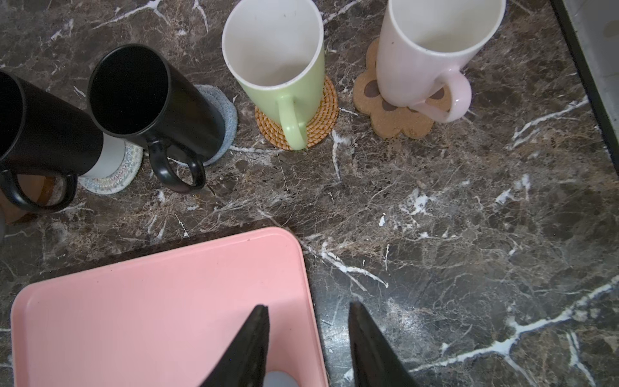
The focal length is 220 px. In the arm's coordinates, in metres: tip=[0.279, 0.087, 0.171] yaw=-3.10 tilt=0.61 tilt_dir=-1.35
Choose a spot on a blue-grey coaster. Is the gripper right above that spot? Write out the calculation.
Blue-grey coaster: pixel (227, 110)
Spot straight below the gripper: (326, 258)
Offset right in the image ≈ -0.127 m
Offset up in the image ≈ 0.172 m
Image right, in the arm's axes = (cos(yaw), sin(yaw)) = (cos(-3.10), sin(-3.10)) = (-0.999, -0.042)
Image up, in the arm's axes = (-sin(yaw), cos(yaw)) = (0.042, -0.999)
Move = offset right × image right + offset up × image up = -0.127 × (-0.999, -0.042) + 0.172 × (0.042, -0.999) = (0.134, -0.166) m
Target = tip + move = (0.279, 0.087) + (0.134, -0.166) = (0.413, -0.079) m
Distance to move = √(0.134² + (-0.166)²) = 0.213 m
Lined up (within 0.02 m)? 0.213 ≥ 0.02, so no
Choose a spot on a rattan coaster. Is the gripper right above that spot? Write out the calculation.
Rattan coaster: pixel (326, 110)
Spot straight below the gripper: (326, 258)
Offset right in the image ≈ 0.001 m
Offset up in the image ≈ 0.168 m
Image right, in the arm's axes = (cos(yaw), sin(yaw)) = (cos(-3.10), sin(-3.10)) = (-0.999, -0.042)
Image up, in the arm's axes = (-sin(yaw), cos(yaw)) = (0.042, -0.999)
Move = offset right × image right + offset up × image up = 0.001 × (-0.999, -0.042) + 0.168 × (0.042, -0.999) = (0.006, -0.168) m
Target = tip + move = (0.279, 0.087) + (0.006, -0.168) = (0.285, -0.081) m
Distance to move = √(0.006² + (-0.168)²) = 0.168 m
Lined up (within 0.02 m)? 0.168 ≥ 0.02, so no
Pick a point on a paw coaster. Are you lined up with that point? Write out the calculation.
Paw coaster: pixel (391, 117)
Spot straight below the gripper: (326, 258)
Offset right in the image ≈ 0.078 m
Offset up in the image ≈ 0.155 m
Image right, in the arm's axes = (cos(yaw), sin(yaw)) = (cos(-3.10), sin(-3.10)) = (-0.999, -0.042)
Image up, in the arm's axes = (-sin(yaw), cos(yaw)) = (0.042, -0.999)
Move = offset right × image right + offset up × image up = 0.078 × (-0.999, -0.042) + 0.155 × (0.042, -0.999) = (-0.071, -0.158) m
Target = tip + move = (0.279, 0.087) + (-0.071, -0.158) = (0.208, -0.071) m
Distance to move = √((-0.071)² + (-0.158)²) = 0.173 m
Lined up (within 0.02 m)? 0.173 ≥ 0.02, so no
